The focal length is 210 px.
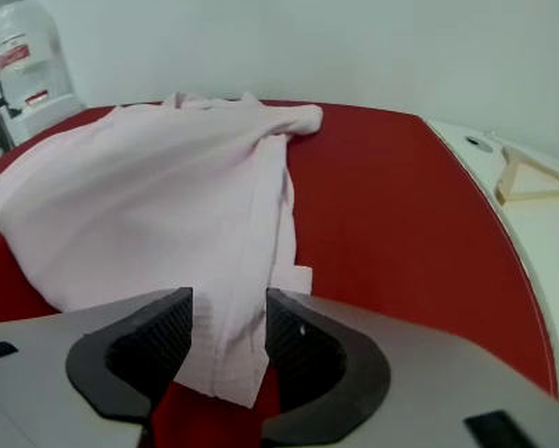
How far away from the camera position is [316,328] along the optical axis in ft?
0.25

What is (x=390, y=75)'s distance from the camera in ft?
1.26

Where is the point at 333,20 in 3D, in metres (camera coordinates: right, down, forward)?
(0.143, -0.412, 0.325)

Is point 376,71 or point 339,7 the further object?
point 376,71

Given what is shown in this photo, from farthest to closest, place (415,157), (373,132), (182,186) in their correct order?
(373,132), (415,157), (182,186)

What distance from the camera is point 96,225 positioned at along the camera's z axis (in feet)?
0.44

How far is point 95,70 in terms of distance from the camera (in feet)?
1.47

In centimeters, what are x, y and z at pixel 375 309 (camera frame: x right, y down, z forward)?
(6.4, 5.6, 13.7)

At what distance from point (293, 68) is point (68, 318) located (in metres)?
0.55

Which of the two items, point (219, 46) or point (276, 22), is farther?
point (219, 46)

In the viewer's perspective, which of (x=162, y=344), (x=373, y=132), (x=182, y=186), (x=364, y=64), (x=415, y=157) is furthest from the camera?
(x=364, y=64)

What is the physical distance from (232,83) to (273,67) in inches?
4.74

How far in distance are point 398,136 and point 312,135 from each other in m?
0.15

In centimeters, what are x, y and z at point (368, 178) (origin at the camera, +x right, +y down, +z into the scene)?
(10.4, -5.0, 24.0)

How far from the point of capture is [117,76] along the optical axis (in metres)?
0.47

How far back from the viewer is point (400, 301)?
141 millimetres

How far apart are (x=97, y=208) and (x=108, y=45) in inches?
28.83

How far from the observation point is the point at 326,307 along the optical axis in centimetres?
9.5

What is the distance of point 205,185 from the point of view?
173 mm

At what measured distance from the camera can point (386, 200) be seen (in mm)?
214

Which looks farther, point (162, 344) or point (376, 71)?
point (376, 71)

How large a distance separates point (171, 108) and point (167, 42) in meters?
0.23

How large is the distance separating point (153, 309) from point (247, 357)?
6.1cm
